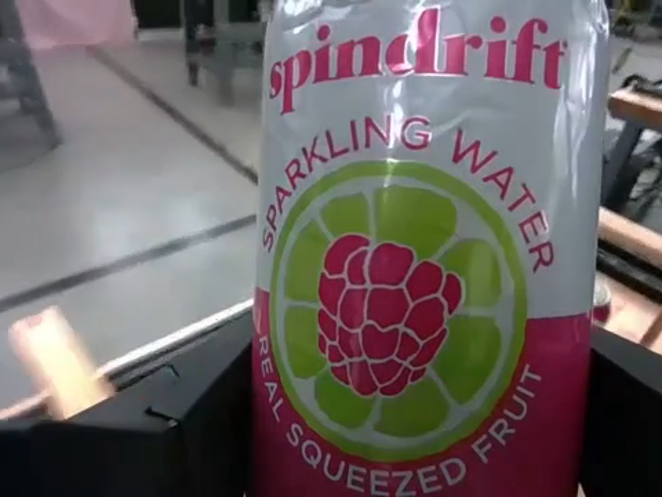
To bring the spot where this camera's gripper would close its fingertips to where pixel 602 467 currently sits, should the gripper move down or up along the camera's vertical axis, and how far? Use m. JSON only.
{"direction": "down", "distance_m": 0.019}

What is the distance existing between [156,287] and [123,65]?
310.9cm

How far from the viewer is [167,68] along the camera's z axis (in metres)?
4.086

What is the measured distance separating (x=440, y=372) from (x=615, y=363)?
32mm

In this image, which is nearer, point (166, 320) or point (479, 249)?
point (479, 249)

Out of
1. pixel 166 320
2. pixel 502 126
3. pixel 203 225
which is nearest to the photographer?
pixel 502 126

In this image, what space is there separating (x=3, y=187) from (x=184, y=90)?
68.55 inches

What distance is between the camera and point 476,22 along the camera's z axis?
63 millimetres

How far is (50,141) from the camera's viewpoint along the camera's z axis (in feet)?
8.892

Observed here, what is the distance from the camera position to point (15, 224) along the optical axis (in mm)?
2017

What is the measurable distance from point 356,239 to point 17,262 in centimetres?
212.7

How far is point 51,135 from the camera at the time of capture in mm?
2725

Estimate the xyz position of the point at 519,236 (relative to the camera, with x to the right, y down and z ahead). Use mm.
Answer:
(28, -2, 64)

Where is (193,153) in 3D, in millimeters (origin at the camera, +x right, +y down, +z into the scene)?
(-817, -567, 2749)

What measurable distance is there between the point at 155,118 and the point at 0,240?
4.975 ft

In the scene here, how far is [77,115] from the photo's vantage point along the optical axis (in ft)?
10.079

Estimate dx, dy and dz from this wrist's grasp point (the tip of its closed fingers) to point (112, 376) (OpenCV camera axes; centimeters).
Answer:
(-20.5, 8.9, 28.6)

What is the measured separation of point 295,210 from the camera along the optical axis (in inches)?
2.84

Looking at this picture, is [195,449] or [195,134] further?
[195,134]

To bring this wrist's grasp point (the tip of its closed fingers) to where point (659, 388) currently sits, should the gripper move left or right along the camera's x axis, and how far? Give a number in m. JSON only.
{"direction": "right", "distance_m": 0.030}

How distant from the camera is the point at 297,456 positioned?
0.235 feet

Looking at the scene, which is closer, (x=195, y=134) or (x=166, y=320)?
(x=166, y=320)

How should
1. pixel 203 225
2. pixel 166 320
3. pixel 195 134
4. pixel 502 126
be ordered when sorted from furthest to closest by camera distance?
pixel 195 134, pixel 203 225, pixel 166 320, pixel 502 126

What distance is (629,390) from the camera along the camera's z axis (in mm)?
67

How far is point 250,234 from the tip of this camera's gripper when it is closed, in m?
2.032

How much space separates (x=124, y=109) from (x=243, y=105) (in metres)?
0.823

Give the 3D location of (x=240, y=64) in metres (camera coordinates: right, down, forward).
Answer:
(-0.662, -1.366, 3.370)
